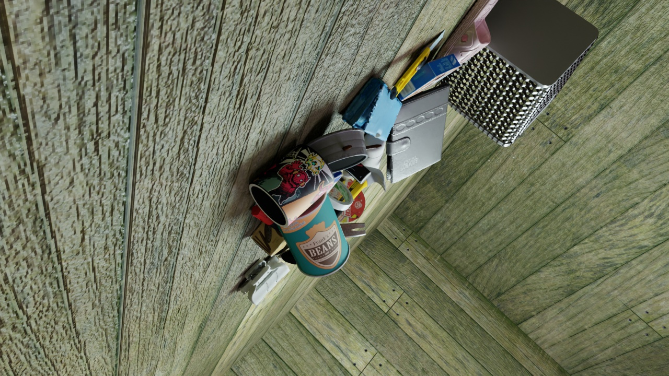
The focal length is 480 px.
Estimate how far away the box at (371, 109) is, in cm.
88.2
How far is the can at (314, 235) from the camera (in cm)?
80.5
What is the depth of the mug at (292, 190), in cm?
72.9
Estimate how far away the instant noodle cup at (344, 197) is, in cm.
122.2
